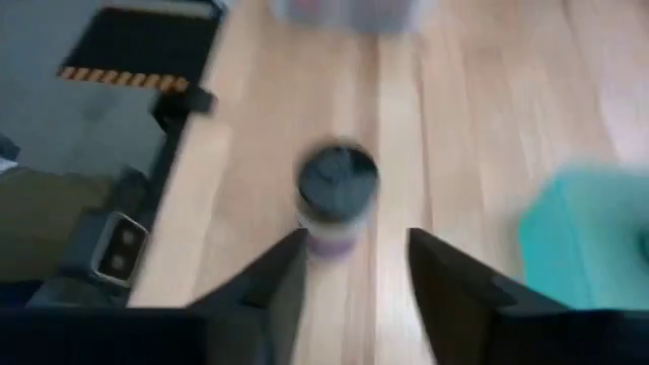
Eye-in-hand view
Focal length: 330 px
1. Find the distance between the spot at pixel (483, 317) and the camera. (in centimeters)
6.2 centimeters
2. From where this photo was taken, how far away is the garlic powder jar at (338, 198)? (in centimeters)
16.8 centimeters
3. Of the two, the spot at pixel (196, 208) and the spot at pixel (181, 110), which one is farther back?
The spot at pixel (181, 110)
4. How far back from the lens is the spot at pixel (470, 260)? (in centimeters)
8.1 centimeters
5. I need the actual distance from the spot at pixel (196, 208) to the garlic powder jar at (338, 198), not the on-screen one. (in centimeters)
16.4 centimeters
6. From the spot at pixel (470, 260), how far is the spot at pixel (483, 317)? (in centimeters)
2.1 centimeters
